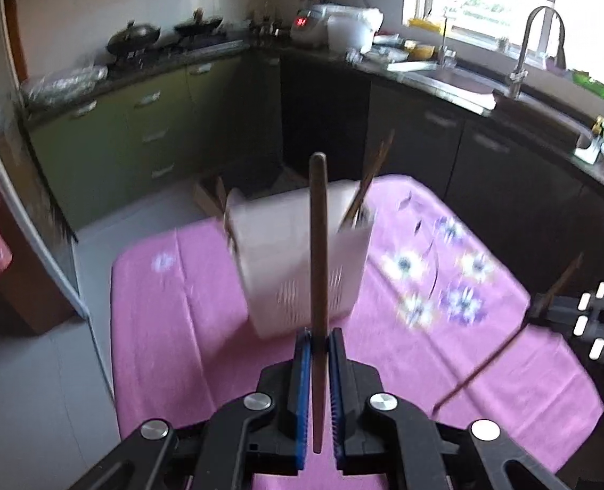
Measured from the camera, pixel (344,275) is 36 cm away.
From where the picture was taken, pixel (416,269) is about 47 cm away.
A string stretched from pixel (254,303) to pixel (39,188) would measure 153 cm.
